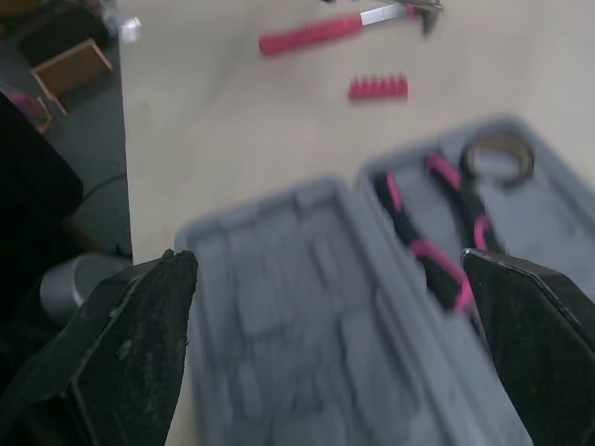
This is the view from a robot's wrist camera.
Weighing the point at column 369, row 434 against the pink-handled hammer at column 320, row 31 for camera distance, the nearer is the point at column 369, row 434.
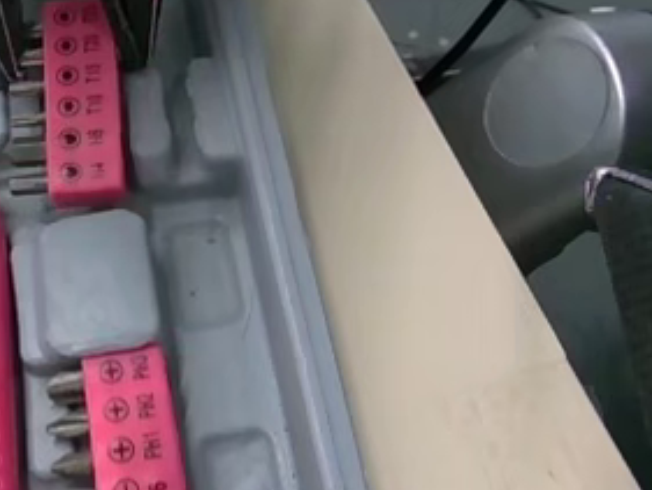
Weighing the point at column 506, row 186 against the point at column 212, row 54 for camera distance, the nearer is the point at column 212, row 54.
